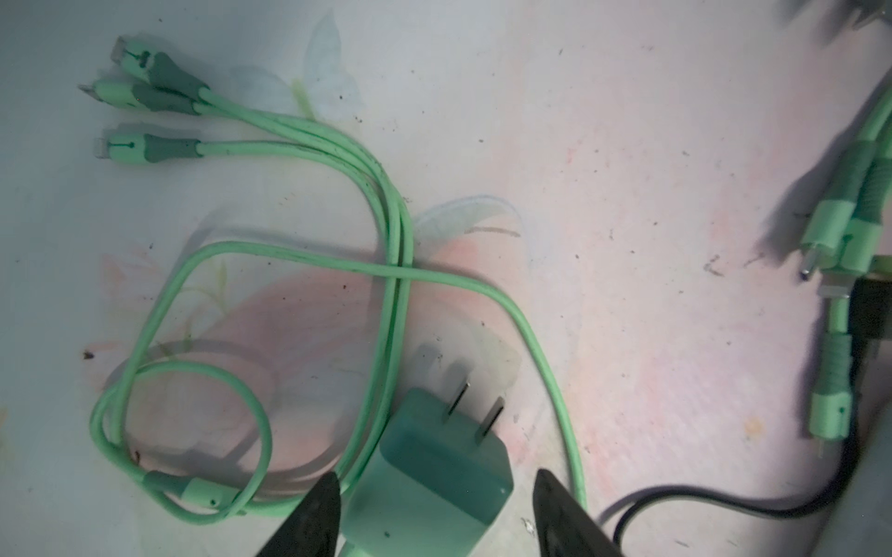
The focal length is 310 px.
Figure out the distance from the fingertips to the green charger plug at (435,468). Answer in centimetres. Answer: 0.5
